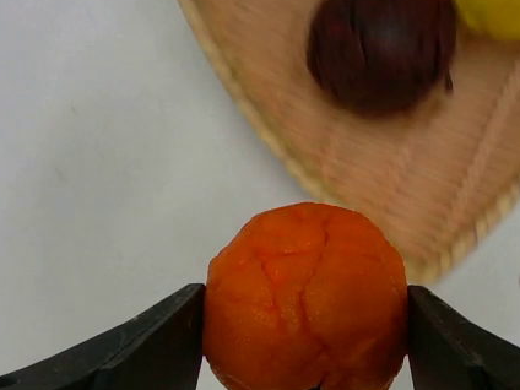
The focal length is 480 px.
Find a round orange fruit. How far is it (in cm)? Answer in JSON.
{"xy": [307, 307], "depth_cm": 11.6}
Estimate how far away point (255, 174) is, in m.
0.289
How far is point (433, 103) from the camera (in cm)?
25.8
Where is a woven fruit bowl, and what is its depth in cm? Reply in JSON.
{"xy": [437, 169], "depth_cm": 25.8}
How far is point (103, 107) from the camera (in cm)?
29.6
